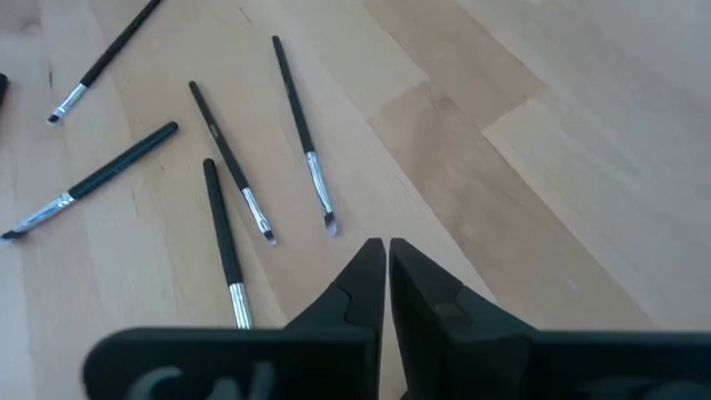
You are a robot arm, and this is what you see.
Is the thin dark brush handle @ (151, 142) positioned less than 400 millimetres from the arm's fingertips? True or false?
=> true
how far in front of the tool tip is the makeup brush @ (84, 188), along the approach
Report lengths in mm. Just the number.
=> 129
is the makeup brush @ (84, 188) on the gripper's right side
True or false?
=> false
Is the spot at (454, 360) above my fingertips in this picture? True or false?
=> false
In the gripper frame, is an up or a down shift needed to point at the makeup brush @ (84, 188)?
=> down
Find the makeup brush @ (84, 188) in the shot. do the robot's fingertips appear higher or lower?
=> lower
